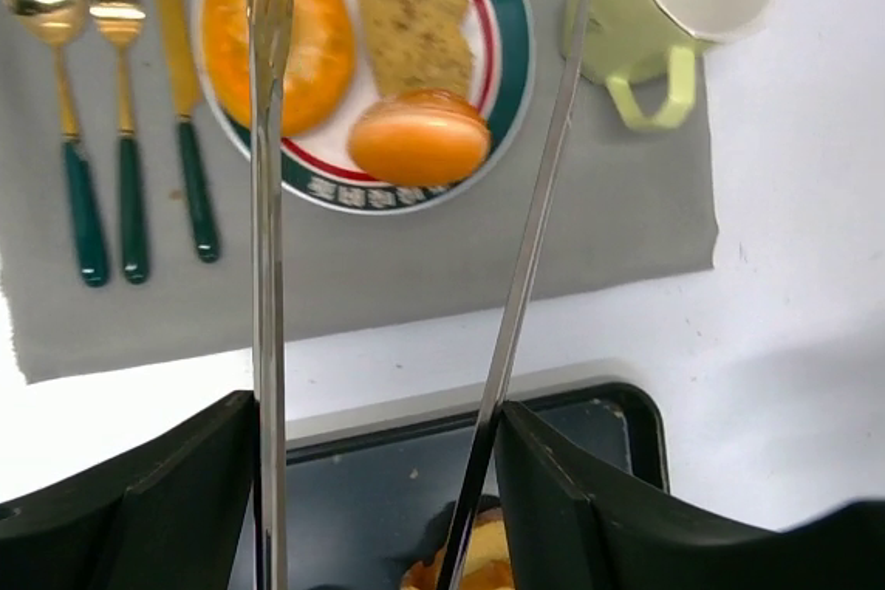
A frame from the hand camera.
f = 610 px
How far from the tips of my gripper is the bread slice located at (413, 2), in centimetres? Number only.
27.8

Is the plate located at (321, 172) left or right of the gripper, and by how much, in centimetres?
left by 4.2

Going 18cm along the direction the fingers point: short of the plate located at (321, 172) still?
Yes

